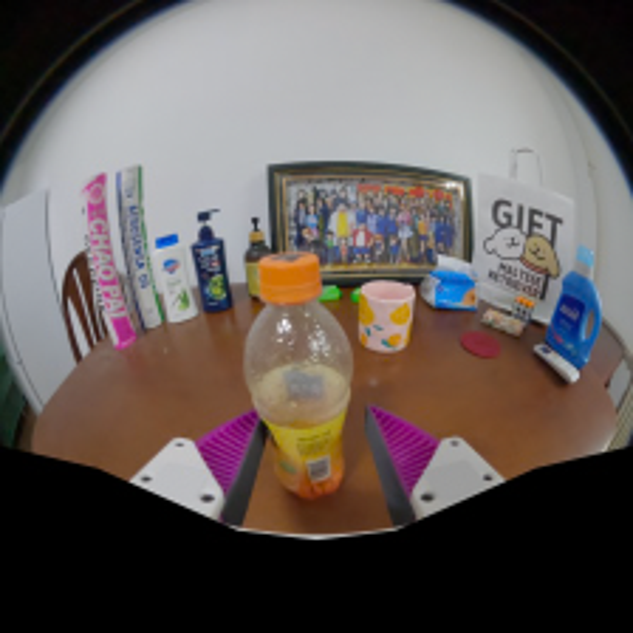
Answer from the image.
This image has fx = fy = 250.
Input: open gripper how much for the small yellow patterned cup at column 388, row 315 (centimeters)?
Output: I'd say 8.2 centimeters.
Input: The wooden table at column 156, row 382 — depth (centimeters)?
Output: Looks like 33.6 centimeters.
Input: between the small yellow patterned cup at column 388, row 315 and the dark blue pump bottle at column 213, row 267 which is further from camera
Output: The dark blue pump bottle, it's more distant.
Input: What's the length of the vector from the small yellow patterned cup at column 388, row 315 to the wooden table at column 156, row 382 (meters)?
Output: They're about 0.395 meters apart.
